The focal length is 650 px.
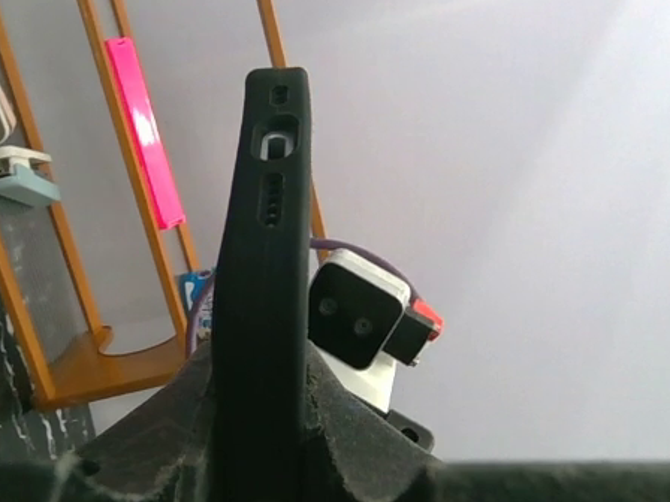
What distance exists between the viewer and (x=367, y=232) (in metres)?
0.757

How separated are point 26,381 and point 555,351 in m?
0.569

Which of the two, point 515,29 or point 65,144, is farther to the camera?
point 515,29

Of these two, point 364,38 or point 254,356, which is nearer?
point 254,356

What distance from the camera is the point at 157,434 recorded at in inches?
3.38

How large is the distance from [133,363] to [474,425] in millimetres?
400

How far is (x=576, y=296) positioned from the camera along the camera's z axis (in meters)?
0.764

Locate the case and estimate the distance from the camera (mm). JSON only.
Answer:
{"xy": [269, 241], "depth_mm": 97}

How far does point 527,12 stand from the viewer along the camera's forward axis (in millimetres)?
765

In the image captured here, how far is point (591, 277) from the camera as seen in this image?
764mm

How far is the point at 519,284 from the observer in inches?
29.98

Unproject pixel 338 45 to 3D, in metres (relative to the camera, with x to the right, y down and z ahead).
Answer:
(0.002, -0.237, 0.760)

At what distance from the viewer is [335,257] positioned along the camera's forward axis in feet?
0.951

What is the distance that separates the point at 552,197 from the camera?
0.764 meters

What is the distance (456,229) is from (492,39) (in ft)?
0.721

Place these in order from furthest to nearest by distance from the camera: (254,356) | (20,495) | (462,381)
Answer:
(462,381)
(254,356)
(20,495)

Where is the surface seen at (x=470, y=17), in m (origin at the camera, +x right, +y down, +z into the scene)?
(0.152, -0.266, 0.764)

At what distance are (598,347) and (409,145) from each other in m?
0.316
